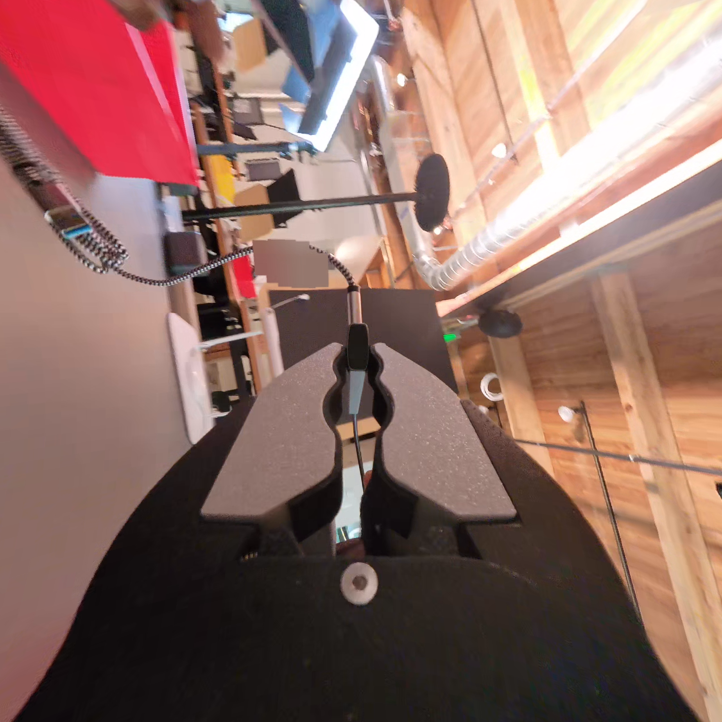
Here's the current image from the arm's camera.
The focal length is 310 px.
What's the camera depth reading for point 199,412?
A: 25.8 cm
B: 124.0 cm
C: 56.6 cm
C
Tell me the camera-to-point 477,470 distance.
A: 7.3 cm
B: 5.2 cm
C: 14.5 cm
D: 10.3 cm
A
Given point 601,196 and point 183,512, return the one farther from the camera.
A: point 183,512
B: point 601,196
B
